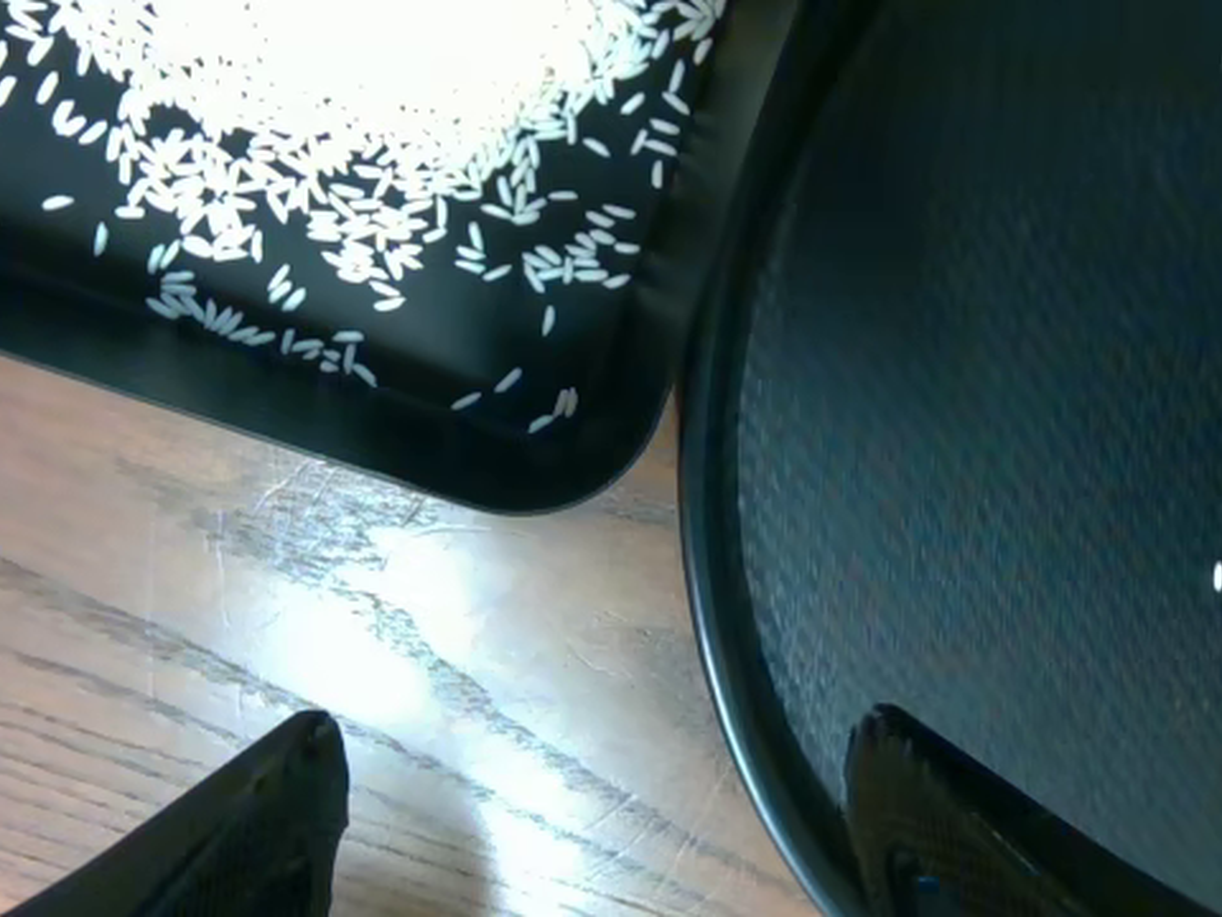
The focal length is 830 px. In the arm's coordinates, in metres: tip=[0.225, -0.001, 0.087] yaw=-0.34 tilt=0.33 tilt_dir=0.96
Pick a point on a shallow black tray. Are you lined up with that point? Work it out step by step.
Shallow black tray: at (518, 472)
Spot straight below the gripper: (552, 543)
Error right in the picture ~ -0.008 m
Error up in the picture ~ 0.020 m
Picture right, in the arm's axes = (cos(yaw), sin(yaw)) = (cos(-0.34), sin(-0.34)) = (0.943, -0.333)
Picture up, in the arm's axes = (-sin(yaw), cos(yaw)) = (0.333, 0.943)
Move = error right * picture right + error up * picture up = -0.008 * (0.943, -0.333) + 0.020 * (0.333, 0.943) = (-0.001, 0.022) m
New position = tip + move = (0.225, -0.001) + (-0.001, 0.022) = (0.224, 0.021) m
Distance to move = sqrt((-0.001)**2 + 0.022**2) = 0.022 m
Lined up (within 0.02 m)? 0.022 >= 0.02, so no
